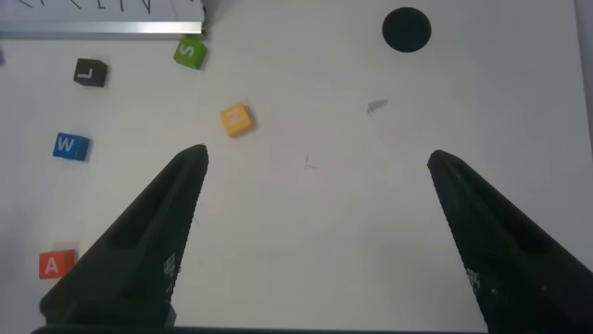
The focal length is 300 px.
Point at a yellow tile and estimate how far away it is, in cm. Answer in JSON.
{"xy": [235, 119], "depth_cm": 34.8}
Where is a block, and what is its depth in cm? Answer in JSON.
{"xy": [70, 147], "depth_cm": 35.4}
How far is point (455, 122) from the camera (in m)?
0.351
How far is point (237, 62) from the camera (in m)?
0.372
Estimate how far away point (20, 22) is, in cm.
37.2
